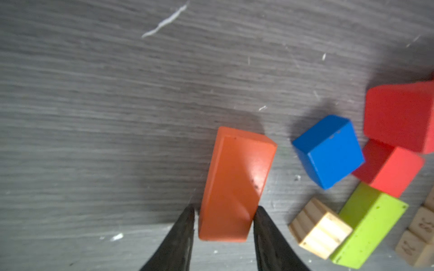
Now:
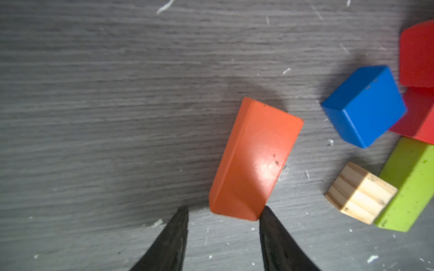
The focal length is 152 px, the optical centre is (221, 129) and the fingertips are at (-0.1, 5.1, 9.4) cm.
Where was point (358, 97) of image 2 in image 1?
[323, 144]
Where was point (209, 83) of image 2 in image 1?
[186, 109]
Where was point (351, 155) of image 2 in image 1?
[315, 192]
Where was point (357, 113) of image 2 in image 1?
[321, 158]
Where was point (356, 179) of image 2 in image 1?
[316, 216]
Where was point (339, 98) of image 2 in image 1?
[307, 141]
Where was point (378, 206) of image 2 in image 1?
[334, 244]
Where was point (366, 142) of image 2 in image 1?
[327, 184]
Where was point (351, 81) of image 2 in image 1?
[319, 127]
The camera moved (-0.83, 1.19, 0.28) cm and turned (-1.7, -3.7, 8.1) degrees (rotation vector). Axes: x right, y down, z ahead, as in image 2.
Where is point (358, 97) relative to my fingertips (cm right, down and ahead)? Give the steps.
Same point in image 1: (323, 144)
Lens distortion: small, but non-square pixels can throw off triangulation
Estimated depth ≈ 7.5 cm
Right of the camera = (x - centre x) · depth / focal length = (358 - 221) · 7.5 / 152 = 6.8 cm
Down from the camera = (y - centre y) · depth / focal length = (97 - 129) · 7.5 / 152 = -1.6 cm
From the fingertips = (right, down, depth) - fingertips = (6.8, -1.6, 7.5) - (-0.1, 5.1, 9.4) = (6.9, -6.7, -1.9) cm
Would closing now pinch that exact spot? no
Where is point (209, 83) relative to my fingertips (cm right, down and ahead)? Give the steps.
Same point in image 1: (186, 109)
Lens distortion: small
Without the rotation = (186, 109) rotated by (1.7, 3.7, -8.1) degrees = (193, 109)
Parallax in y = 109 - 83 = 26 px
Pixels from centre = 109 - 129 = -20 px
Depth = (focal length · move down - pixels from centre · move ahead) / parallax = (152 · 1.19 - (-20) · 0.28) / 26 = (180.88 - (-5.6)) / 26 = 186.48 / 26 = 7.2 cm
Right of the camera ≈ -0.6 cm
Down from the camera ≈ -2.0 cm
From the fingertips = (right, down, depth) - fingertips = (-0.6, -2.0, 7.2) - (-0.1, 5.1, 9.4) = (-0.5, -7.1, -2.2) cm
Would closing now pinch that exact spot? no
